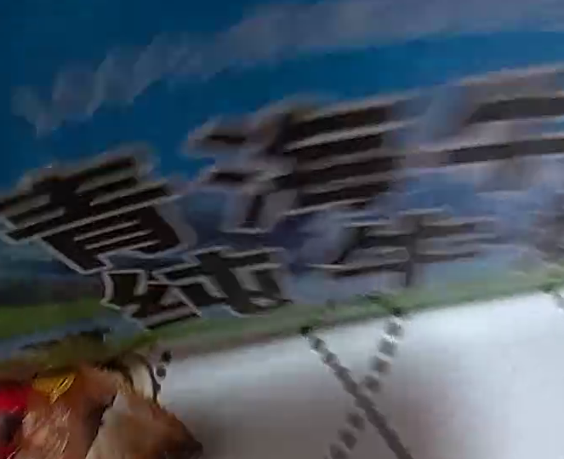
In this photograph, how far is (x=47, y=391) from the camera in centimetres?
13.5

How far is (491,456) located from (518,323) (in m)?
0.03

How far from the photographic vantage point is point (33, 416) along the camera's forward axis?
133 mm

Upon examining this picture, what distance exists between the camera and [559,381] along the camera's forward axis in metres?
0.12

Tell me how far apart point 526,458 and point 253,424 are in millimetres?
75

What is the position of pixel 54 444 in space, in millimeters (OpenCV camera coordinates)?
(-64, 60, 130)

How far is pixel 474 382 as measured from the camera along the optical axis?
124 millimetres

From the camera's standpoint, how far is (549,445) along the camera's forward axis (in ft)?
0.38

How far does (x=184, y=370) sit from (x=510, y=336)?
3.58 inches

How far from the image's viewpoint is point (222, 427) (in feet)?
0.44

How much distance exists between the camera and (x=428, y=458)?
12.0cm

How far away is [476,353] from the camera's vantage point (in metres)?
0.13

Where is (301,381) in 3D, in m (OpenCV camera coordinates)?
(0.006, 0.039, 0.134)

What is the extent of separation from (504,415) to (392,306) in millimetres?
40

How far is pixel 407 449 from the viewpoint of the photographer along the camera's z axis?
0.12 m

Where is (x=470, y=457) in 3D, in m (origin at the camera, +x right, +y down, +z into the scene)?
(0.050, 0.052, 0.118)
